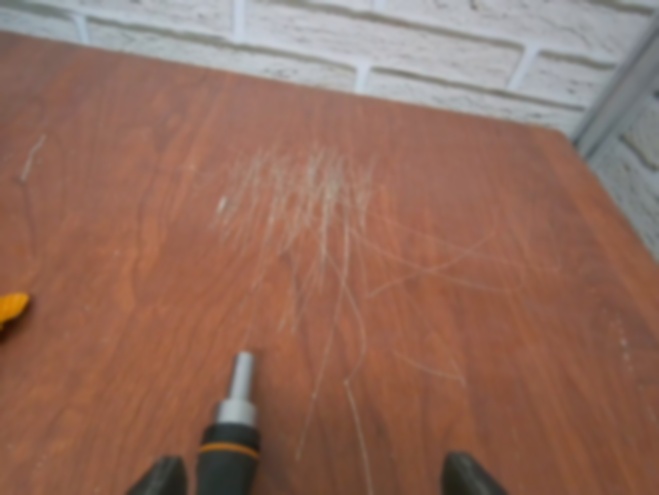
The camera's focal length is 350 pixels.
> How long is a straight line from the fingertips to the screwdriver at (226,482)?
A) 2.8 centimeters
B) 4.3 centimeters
B)
